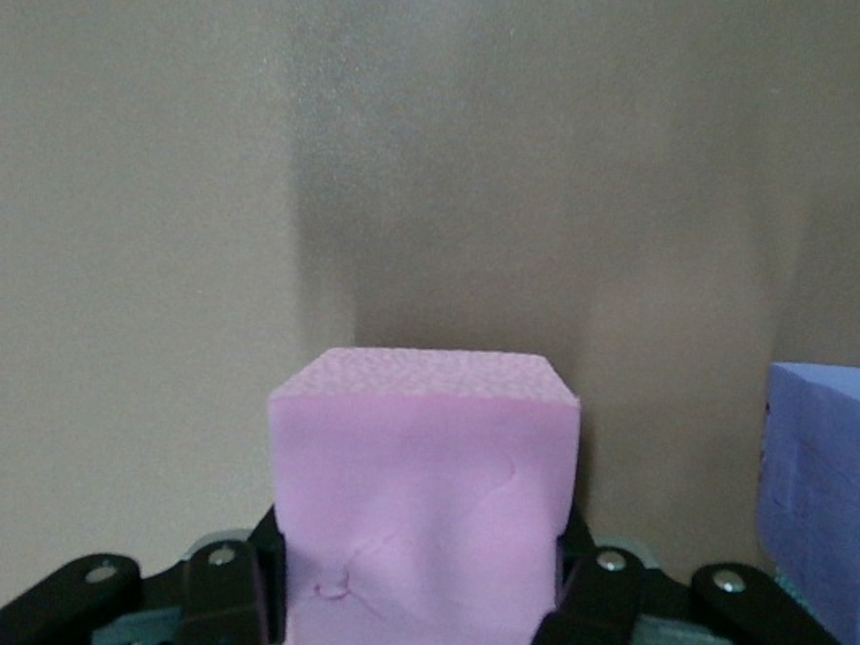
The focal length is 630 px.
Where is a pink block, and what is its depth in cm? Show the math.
Pixel: (424, 466)
Edges: (277, 506), (568, 506)
Size in pixels = 568 − 277 = 291 px
Actual size ≈ 5.6 cm
Depth = focal length × actual size / size in pixels = 630 × 5.6 / 291 = 12.1 cm
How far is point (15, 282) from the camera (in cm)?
19.1
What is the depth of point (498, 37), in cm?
18.6
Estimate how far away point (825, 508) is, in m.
0.161
